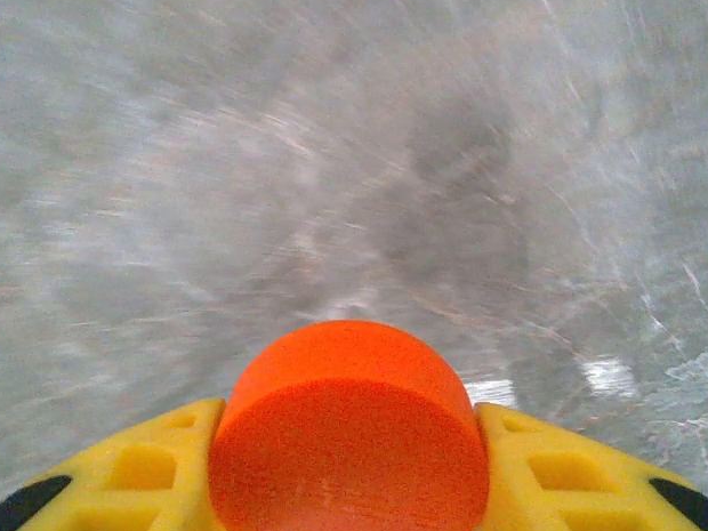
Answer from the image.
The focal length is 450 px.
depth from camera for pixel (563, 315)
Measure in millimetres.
about 158 millimeters
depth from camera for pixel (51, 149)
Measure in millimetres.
about 186 millimeters
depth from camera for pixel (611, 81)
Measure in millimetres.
about 134 millimeters
